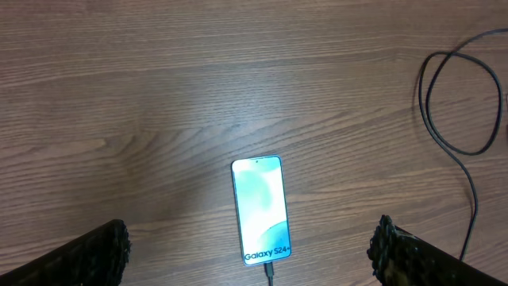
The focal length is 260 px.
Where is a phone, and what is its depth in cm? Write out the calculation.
Position in the image: (262, 213)
Edges: (255, 157), (268, 261)
Span in pixels = √((268 - 255)² + (261 - 157)²) = 105 px
Physical span ≈ 15.9 cm
Depth = focal length × physical span / span in pixels = 260 × 15.9 / 105 = 39.4 cm
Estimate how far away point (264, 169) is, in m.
0.39
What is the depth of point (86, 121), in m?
0.35
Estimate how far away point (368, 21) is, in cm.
44.5
